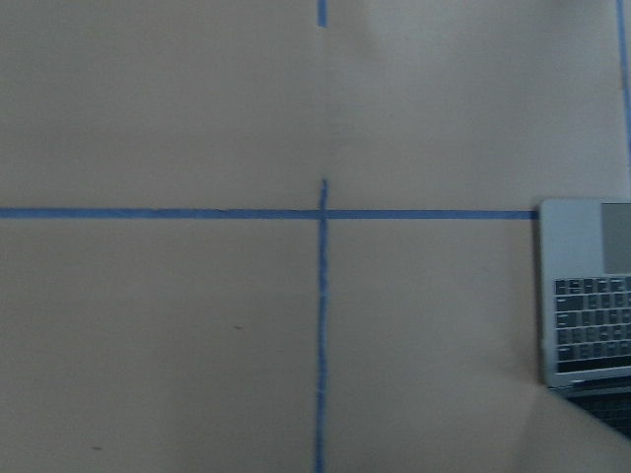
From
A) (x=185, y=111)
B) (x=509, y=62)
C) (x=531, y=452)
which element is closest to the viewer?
(x=185, y=111)

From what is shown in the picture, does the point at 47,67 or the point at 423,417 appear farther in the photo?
the point at 423,417

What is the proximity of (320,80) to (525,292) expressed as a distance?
13.01 inches

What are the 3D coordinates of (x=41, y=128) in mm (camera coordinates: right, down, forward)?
(-256, -103, 427)

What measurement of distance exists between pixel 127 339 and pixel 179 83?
0.255 metres

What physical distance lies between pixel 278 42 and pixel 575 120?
371 mm

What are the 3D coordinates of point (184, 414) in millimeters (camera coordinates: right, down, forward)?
(-124, 165, 433)

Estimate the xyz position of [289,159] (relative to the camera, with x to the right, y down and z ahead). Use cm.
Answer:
(-2.8, -8.3, 47.7)

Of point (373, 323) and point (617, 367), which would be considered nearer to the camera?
point (373, 323)

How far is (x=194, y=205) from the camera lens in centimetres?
45.1

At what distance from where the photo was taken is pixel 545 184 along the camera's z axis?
0.544 metres

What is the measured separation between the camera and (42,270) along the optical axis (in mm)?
417

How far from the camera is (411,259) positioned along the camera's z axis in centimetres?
49.8

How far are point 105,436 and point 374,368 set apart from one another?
0.264 metres

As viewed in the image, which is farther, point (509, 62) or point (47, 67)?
point (509, 62)

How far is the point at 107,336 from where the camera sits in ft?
1.390

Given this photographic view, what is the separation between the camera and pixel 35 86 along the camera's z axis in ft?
1.406

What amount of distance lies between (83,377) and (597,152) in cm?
62.5

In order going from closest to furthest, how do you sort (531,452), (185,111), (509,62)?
(185,111), (531,452), (509,62)

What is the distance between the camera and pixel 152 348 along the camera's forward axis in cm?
43.1

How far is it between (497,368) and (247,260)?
300 millimetres

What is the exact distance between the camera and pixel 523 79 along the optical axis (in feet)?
1.804

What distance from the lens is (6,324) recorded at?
1.332ft
